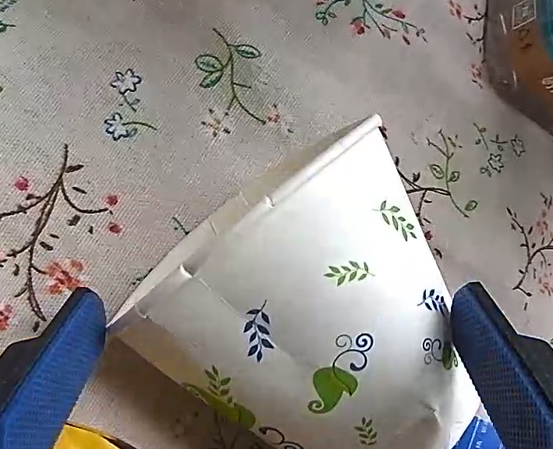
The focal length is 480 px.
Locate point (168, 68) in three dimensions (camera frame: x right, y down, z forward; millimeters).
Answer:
(-34, -49, 145)

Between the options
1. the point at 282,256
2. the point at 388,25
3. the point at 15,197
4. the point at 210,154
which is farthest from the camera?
the point at 388,25

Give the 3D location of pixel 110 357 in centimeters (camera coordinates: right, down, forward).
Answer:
(-4.7, 3.9, 12.9)

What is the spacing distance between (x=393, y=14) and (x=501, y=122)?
0.073 meters

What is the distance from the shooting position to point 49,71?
12.9 cm

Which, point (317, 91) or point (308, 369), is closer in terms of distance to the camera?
point (308, 369)

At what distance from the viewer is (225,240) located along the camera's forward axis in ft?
0.308

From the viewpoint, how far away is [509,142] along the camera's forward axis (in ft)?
0.670

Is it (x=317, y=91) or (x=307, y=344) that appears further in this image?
(x=317, y=91)

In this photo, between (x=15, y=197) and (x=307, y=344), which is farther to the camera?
(x=15, y=197)

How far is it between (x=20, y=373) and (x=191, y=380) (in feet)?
0.138

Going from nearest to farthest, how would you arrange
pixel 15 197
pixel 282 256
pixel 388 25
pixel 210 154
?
pixel 282 256
pixel 15 197
pixel 210 154
pixel 388 25

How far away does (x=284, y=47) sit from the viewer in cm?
16.1

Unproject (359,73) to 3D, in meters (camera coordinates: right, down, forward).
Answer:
(0.031, -0.056, 0.173)

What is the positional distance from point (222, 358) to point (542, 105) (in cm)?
19.3

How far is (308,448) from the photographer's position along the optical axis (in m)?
0.113

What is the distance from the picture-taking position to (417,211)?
0.578ft

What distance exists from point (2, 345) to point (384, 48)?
0.562 feet

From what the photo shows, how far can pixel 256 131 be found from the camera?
0.155m

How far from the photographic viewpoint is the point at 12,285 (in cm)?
12.0

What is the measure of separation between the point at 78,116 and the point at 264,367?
0.293ft

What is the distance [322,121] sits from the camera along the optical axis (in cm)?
16.4
